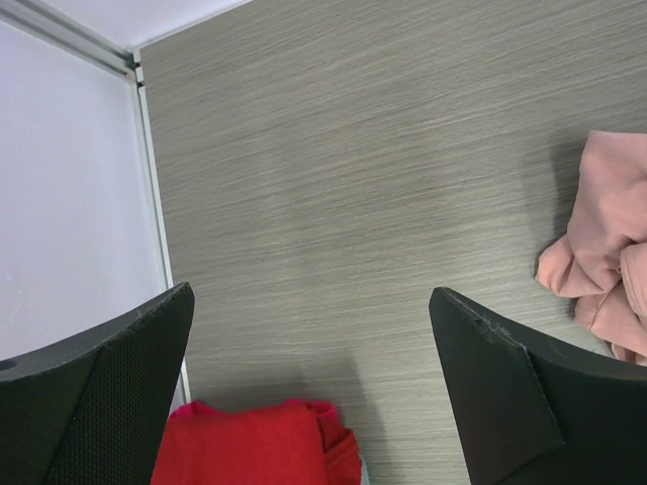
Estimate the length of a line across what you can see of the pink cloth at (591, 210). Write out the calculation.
Real size ≈ 17.9 cm
Edge pixels: (591, 131), (591, 331)
Size in pixels = 331 - 131 = 200 px
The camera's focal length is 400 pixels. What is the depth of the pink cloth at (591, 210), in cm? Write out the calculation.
Depth = focal length · real size / size in pixels = 400 · 17.9 / 200 = 35.8 cm
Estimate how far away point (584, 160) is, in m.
0.34
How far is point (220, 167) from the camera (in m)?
0.50
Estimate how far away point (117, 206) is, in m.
0.54
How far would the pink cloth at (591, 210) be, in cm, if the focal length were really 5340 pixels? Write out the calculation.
Depth = focal length · real size / size in pixels = 5340 · 17.9 / 200 = 477.9 cm
